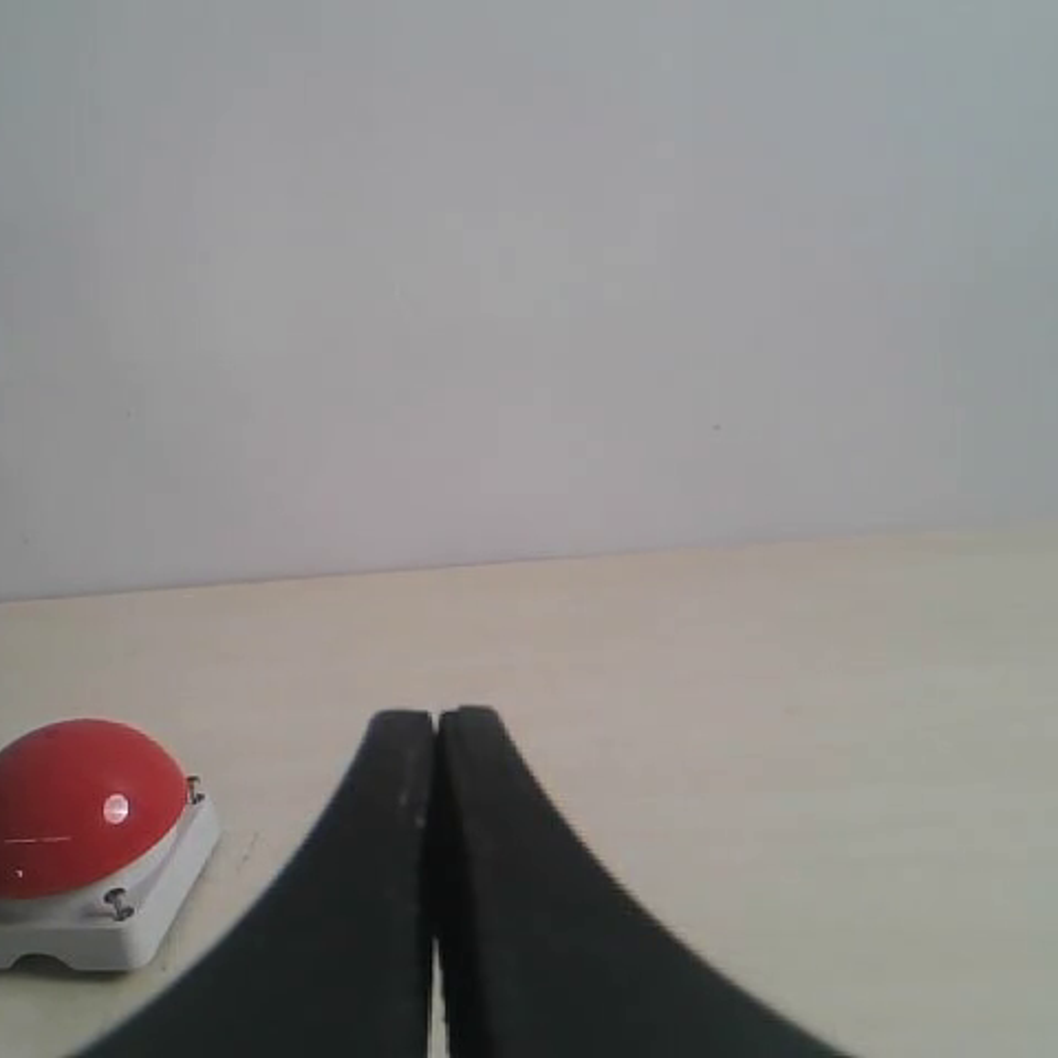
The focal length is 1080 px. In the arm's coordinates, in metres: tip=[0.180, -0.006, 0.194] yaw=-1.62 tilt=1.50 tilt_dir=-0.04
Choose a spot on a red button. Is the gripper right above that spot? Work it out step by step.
Red button: pixel (78, 799)
Spot straight below the gripper: below the image
Offset right in the image ≈ -0.152 m
Offset up in the image ≈ 0.232 m
Image right, in the arm's axes = (cos(yaw), sin(yaw)) = (cos(-1.62), sin(-1.62)) = (-0.049, -0.999)
Image up, in the arm's axes = (-sin(yaw), cos(yaw)) = (0.999, -0.049)
Move = offset right × image right + offset up × image up = -0.152 × (-0.049, -0.999) + 0.232 × (0.999, -0.049) = (0.239, 0.140) m
Goal = tip + move = (0.180, -0.006) + (0.239, 0.140) = (0.419, 0.134) m
Distance to move = √(0.239² + 0.140²) = 0.277 m
Lined up (within 0.02 m)? 0.277 ≥ 0.02, so no
